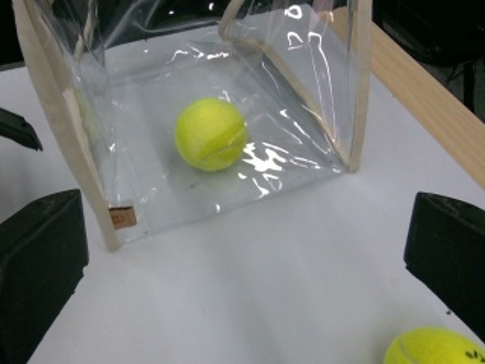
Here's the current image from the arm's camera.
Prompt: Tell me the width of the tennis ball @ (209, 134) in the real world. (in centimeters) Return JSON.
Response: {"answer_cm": 6.3}

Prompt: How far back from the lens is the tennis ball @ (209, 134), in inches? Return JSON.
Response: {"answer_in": 10.9}

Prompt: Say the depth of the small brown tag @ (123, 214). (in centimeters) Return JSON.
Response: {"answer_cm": 24.3}

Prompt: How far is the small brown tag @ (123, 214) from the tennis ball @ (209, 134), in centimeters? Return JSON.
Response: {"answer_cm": 9.6}

